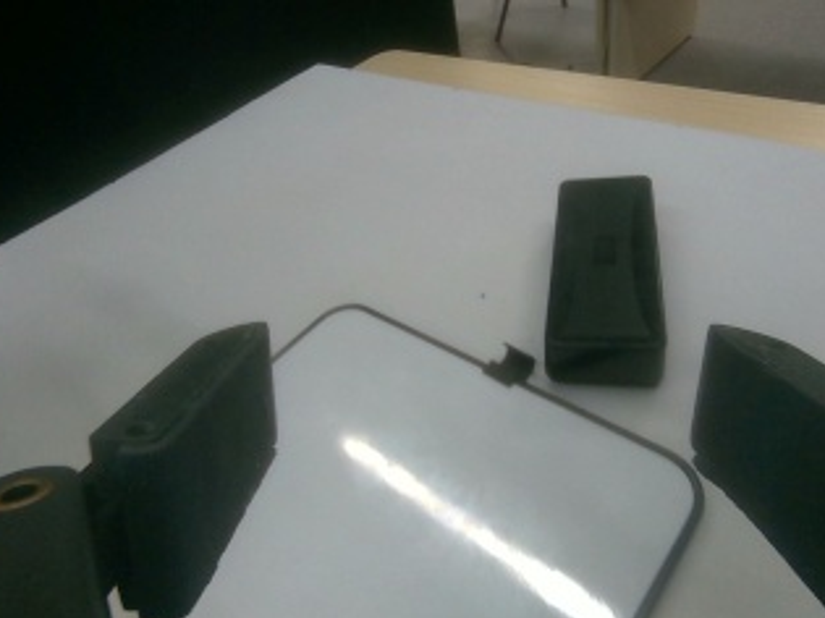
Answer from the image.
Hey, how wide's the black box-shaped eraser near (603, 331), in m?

0.047 meters

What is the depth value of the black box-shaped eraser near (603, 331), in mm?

241 millimeters

